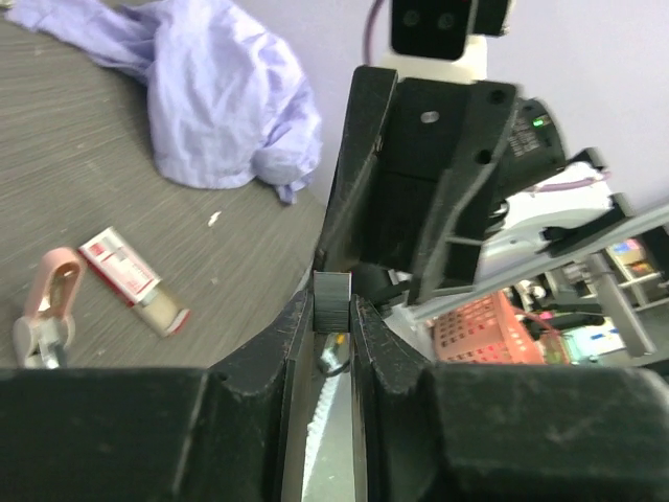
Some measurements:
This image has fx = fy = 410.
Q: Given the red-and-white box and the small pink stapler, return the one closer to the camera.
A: The small pink stapler sits closer.
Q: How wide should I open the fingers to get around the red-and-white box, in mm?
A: roughly 40mm
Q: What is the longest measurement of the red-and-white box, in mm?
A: That's around 113mm.
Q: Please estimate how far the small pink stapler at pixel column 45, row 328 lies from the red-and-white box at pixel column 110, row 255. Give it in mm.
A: About 94mm apart.
